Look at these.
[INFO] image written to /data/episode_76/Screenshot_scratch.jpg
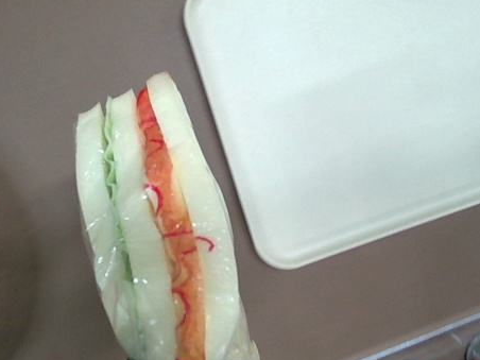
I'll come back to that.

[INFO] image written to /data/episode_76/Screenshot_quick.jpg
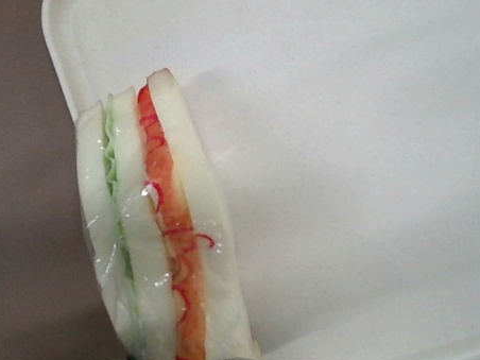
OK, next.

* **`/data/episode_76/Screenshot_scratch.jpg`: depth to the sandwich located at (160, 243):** 13cm.
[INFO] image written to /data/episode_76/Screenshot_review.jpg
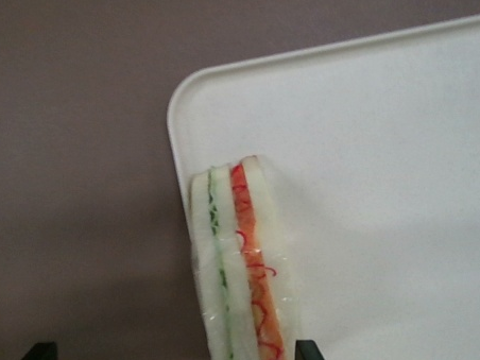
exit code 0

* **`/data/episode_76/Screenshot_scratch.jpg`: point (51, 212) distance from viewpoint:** 36cm.
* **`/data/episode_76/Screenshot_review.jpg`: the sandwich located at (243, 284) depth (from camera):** 22cm.
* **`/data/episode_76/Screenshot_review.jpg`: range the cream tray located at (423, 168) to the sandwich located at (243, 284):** 15cm.
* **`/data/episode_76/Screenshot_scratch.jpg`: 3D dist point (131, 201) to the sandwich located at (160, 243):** 2cm.
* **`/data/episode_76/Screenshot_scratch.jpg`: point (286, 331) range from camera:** 41cm.
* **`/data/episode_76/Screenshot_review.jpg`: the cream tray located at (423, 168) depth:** 28cm.
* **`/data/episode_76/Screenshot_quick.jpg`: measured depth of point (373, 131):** 21cm.
